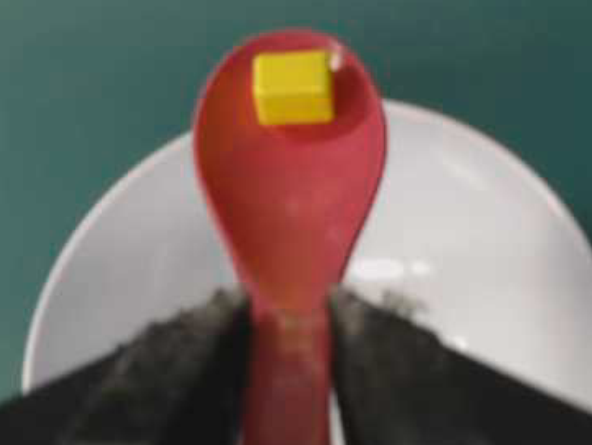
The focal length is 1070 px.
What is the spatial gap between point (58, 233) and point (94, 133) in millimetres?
39

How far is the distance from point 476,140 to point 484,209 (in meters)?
0.02

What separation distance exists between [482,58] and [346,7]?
53 millimetres

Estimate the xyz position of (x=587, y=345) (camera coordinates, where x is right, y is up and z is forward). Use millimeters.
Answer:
(69, -29, 251)

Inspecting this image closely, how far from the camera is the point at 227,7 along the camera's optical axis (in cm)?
38.9

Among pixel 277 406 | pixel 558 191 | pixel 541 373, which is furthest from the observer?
pixel 558 191

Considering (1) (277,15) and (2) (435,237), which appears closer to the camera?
(2) (435,237)

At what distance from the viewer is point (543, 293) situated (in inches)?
10.56

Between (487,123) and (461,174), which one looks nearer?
(461,174)

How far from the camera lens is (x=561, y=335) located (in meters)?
0.26

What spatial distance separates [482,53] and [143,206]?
5.33 inches

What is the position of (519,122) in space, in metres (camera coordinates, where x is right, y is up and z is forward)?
(0.073, 0.033, 0.351)

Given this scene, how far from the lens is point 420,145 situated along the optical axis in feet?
0.97

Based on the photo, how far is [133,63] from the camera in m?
0.38

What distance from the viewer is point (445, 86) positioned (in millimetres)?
361

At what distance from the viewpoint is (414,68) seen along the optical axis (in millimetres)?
366

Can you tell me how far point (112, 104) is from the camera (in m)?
0.38

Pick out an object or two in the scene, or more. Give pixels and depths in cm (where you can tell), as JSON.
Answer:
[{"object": "bowl", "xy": [492, 258], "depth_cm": 28.5}, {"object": "spoon", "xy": [287, 214]}, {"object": "yellow block", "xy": [292, 86]}]
